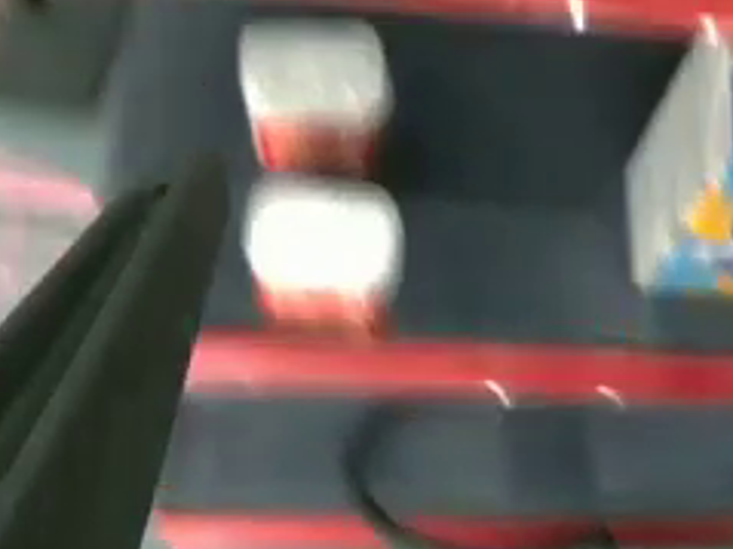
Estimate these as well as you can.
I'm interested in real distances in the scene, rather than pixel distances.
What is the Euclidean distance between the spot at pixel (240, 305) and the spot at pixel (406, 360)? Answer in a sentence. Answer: The spot at pixel (240, 305) and the spot at pixel (406, 360) are 112 mm apart.
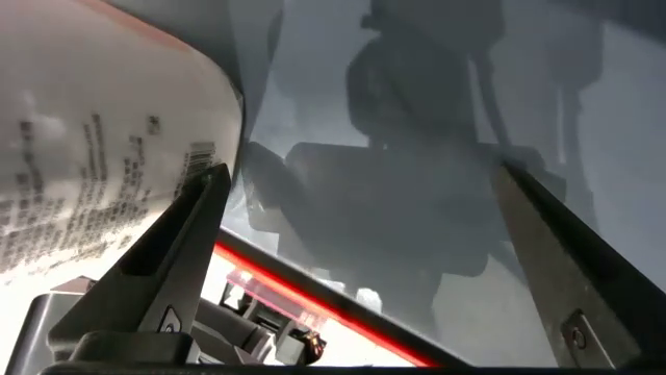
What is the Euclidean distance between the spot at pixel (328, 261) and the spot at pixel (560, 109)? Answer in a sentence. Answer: The spot at pixel (328, 261) and the spot at pixel (560, 109) are 108 mm apart.
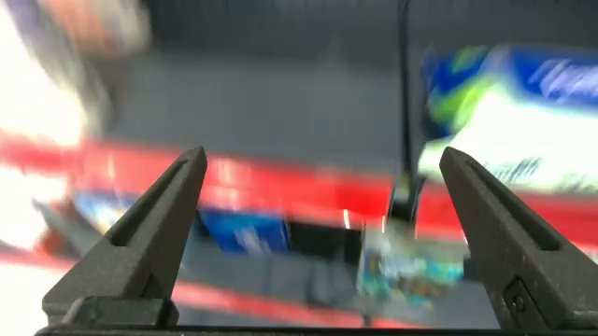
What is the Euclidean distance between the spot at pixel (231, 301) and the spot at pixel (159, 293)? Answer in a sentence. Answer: The spot at pixel (231, 301) and the spot at pixel (159, 293) are 601 mm apart.
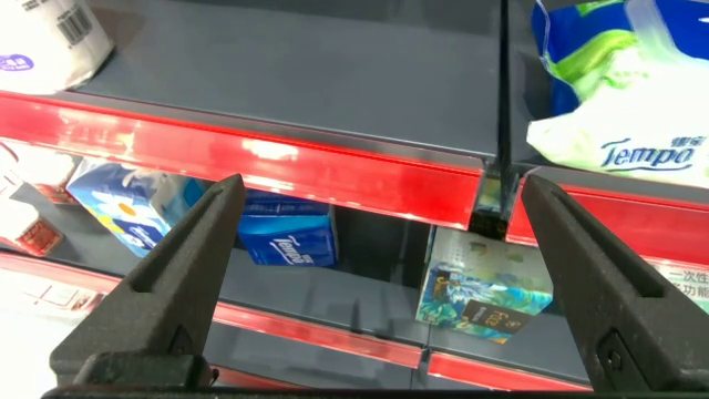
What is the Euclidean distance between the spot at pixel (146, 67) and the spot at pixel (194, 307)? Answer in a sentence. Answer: The spot at pixel (146, 67) and the spot at pixel (194, 307) are 270 mm apart.
